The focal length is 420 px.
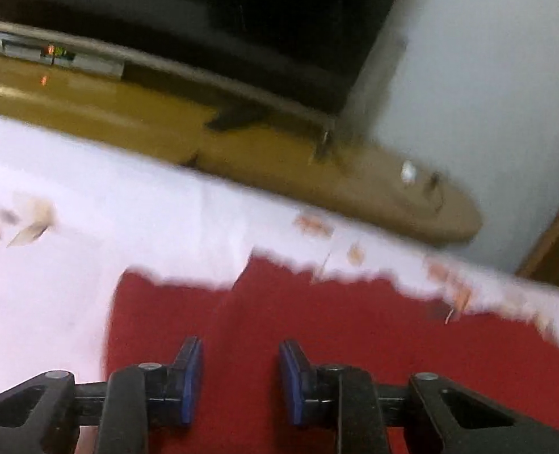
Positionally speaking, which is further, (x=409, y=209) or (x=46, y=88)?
(x=409, y=209)

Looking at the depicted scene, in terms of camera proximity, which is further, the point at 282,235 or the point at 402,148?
the point at 402,148

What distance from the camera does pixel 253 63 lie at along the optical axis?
26.90 inches

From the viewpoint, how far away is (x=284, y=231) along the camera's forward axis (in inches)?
12.27

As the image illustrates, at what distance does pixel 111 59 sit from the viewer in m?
0.636

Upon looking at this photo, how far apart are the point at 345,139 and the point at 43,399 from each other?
3.002 feet

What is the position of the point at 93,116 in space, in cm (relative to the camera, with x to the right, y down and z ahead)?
(-25.9, -15.9, 54.6)

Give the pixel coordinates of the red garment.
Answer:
[357,335]

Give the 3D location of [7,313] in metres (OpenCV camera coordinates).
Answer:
(-0.117, 0.037, 0.154)

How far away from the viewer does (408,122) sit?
1095mm

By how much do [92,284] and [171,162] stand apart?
365 millimetres

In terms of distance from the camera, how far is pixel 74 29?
1.927ft

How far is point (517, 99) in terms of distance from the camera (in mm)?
1085

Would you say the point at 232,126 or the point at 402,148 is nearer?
the point at 232,126

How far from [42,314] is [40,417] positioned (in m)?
0.113

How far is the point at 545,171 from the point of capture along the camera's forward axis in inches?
48.36

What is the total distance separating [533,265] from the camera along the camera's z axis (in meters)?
1.342

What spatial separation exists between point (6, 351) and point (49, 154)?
16.0 centimetres
